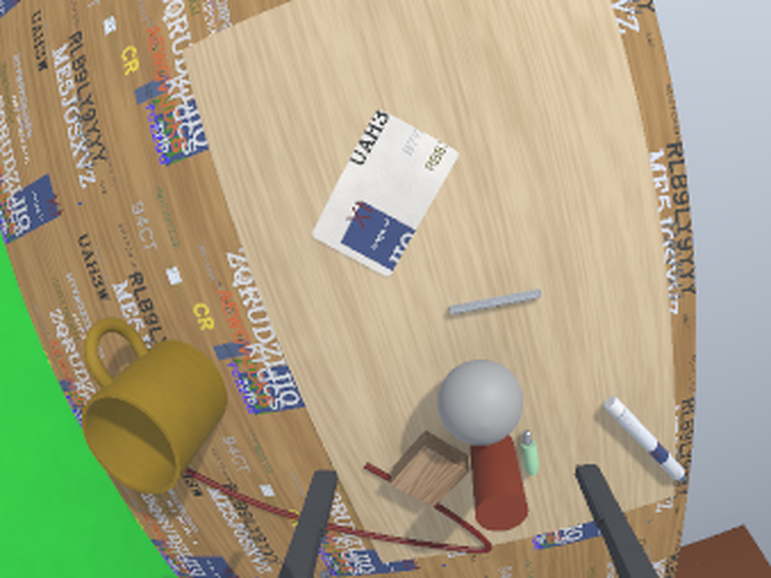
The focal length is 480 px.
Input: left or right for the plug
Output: right
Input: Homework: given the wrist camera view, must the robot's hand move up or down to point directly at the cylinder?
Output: down
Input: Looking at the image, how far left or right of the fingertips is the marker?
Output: 15.0 cm to the right
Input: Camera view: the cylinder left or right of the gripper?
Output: right
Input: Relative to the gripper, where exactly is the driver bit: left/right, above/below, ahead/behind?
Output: 3.5 cm to the right, 0.1 cm up and 16.2 cm forward
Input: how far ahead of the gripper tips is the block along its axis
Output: around 15.0 cm
